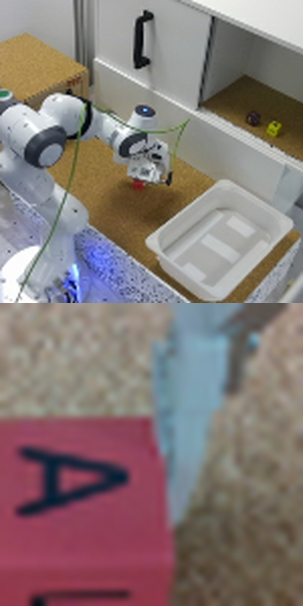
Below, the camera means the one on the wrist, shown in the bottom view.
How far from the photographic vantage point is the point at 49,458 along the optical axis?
0.532ft

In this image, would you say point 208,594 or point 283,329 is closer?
point 208,594

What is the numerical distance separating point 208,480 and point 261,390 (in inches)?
1.34

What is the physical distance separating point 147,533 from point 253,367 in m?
0.084

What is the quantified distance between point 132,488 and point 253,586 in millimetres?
41

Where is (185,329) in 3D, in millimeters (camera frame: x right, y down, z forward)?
(6, -22, 142)

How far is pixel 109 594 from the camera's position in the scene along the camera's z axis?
16.1 centimetres

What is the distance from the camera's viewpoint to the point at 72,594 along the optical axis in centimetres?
16.0

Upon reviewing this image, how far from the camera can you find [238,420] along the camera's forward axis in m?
0.210

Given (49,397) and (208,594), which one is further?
(49,397)

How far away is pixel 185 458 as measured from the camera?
16.2 centimetres

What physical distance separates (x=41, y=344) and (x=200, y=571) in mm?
83

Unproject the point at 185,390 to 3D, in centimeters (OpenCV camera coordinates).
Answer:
(0.6, -1.2, 14.9)

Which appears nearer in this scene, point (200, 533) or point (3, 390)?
point (200, 533)

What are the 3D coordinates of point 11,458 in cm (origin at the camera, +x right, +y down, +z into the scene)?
(-2.9, 0.1, 16.2)

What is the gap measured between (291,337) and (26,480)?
0.104 meters

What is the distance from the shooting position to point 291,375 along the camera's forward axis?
0.724ft

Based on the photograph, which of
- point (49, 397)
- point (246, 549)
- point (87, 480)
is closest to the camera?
point (87, 480)

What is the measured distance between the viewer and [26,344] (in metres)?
0.224

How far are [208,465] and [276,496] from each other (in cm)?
1.8

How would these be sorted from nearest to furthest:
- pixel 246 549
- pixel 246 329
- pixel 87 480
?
pixel 246 329 < pixel 87 480 < pixel 246 549

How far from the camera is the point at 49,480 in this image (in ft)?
0.522

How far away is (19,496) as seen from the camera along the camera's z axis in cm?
15.7
